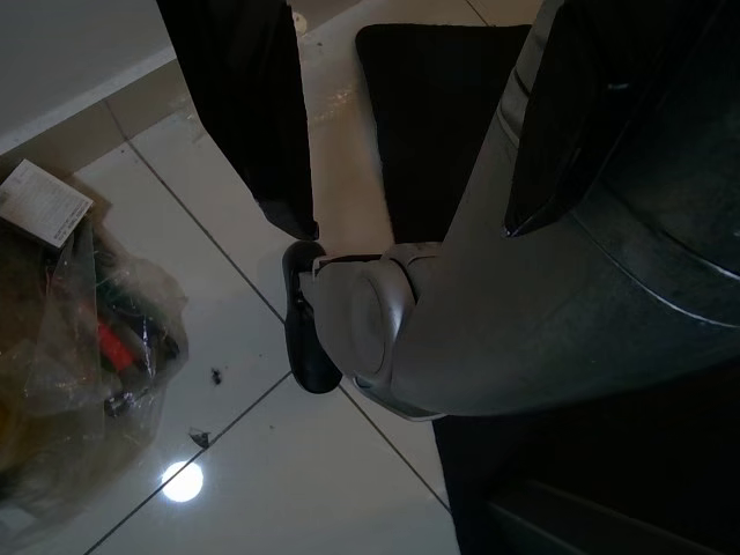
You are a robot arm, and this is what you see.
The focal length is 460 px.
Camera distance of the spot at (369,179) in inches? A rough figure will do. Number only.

25

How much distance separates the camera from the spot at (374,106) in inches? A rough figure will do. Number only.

26

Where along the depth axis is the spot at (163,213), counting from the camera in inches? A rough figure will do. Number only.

22

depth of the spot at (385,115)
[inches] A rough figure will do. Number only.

26

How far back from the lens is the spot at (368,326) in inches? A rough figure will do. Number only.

11

